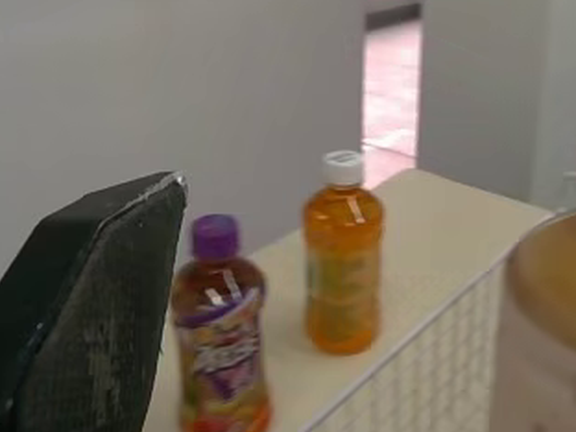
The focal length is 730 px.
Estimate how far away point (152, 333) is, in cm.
8.4
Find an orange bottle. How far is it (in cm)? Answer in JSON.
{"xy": [340, 272], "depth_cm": 53.3}
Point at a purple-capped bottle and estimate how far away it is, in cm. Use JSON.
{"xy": [218, 331], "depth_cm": 43.2}
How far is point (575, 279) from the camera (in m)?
0.160
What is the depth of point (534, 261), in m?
0.171
